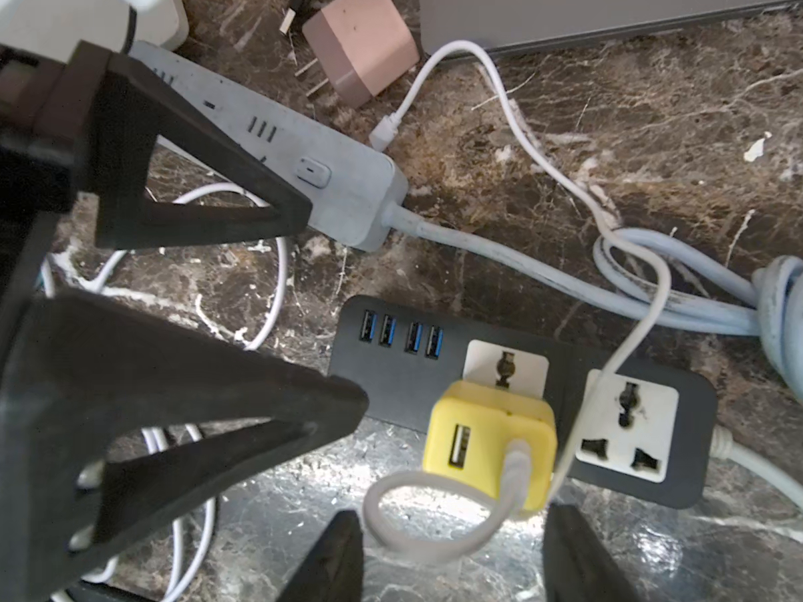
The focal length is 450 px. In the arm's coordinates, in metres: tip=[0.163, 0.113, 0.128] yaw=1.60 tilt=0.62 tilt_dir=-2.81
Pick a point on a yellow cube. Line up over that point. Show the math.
Yellow cube: at (486, 449)
Going straight down, the gripper lands at: (489, 465)
Offset right in the picture ≈ -0.001 m
Offset up in the picture ≈ 0.005 m
Picture right, in the arm's axes = (cos(yaw), sin(yaw)) = (cos(1.60), sin(1.60)) = (-0.029, 1.000)
Picture up, in the arm's axes = (-sin(yaw), cos(yaw)) = (-1.000, -0.029)
Move = offset right * picture right + offset up * picture up = -0.001 * (-0.029, 1.000) + 0.005 * (-1.000, -0.029) = (-0.005, -0.001) m
Goal = tip + move = (0.163, 0.113) + (-0.005, -0.001) = (0.158, 0.112) m
Length of the move = sqrt((-0.005)^2 + (-0.001)^2) = 0.005 m
Lined up to begin with (within 0.02 m)? 0.005 < 0.02, so yes
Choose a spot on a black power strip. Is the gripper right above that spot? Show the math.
Black power strip: at (407, 383)
Going straight down, the gripper lands at: (489, 465)
Offset right in the picture ≈ -0.041 m
Offset up in the picture ≈ 0.018 m
Picture right, in the arm's axes = (cos(yaw), sin(yaw)) = (cos(1.60), sin(1.60)) = (-0.029, 1.000)
Picture up, in the arm's axes = (-sin(yaw), cos(yaw)) = (-1.000, -0.029)
Move = offset right * picture right + offset up * picture up = -0.041 * (-0.029, 1.000) + 0.018 * (-1.000, -0.029) = (-0.017, -0.042) m
Goal = tip + move = (0.163, 0.113) + (-0.017, -0.042) = (0.146, 0.071) m
Length of the move = sqrt((-0.017)^2 + (-0.042)^2) = 0.045 m
Lined up (within 0.02 m)? 0.045 >= 0.02, so no
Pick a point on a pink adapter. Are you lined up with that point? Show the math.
Pink adapter: at (361, 44)
Going straight down, the gripper lands at: (489, 465)
Offset right in the picture ≈ -0.069 m
Offset up in the picture ≈ 0.169 m
Picture right, in the arm's axes = (cos(yaw), sin(yaw)) = (cos(1.60), sin(1.60)) = (-0.029, 1.000)
Picture up, in the arm's axes = (-sin(yaw), cos(yaw)) = (-1.000, -0.029)
Move = offset right * picture right + offset up * picture up = -0.069 * (-0.029, 1.000) + 0.169 * (-1.000, -0.029) = (-0.167, -0.074) m
Goal = tip + move = (0.163, 0.113) + (-0.167, -0.074) = (-0.004, 0.039) m
Length of the move = sqrt((-0.167)^2 + (-0.074)^2) = 0.183 m
Lined up (within 0.02 m)? 0.183 >= 0.02, so no
